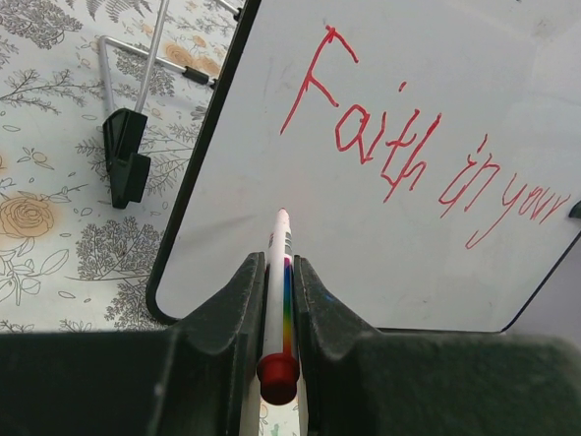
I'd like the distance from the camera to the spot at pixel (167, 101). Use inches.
About 13.8 in.

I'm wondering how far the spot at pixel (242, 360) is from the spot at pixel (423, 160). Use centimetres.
About 24.4 cm.

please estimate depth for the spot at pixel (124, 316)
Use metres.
About 0.224 m.

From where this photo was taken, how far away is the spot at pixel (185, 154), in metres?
About 0.332 m.

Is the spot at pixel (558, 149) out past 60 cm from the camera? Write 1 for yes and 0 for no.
0

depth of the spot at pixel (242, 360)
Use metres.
About 0.064 m.

